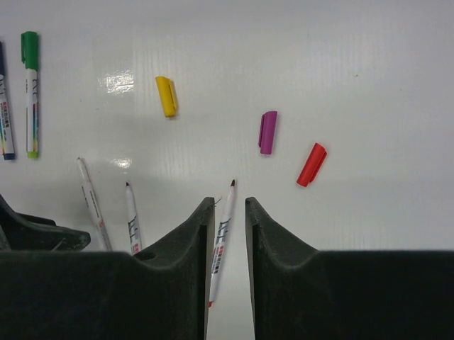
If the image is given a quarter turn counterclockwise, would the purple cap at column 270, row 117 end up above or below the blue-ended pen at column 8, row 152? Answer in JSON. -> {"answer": "above"}
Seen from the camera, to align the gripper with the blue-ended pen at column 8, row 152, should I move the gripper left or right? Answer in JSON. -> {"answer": "left"}
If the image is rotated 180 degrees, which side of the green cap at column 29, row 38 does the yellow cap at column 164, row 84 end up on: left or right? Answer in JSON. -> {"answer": "left"}
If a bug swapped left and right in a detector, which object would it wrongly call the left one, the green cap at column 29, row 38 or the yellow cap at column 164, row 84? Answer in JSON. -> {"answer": "the yellow cap"}
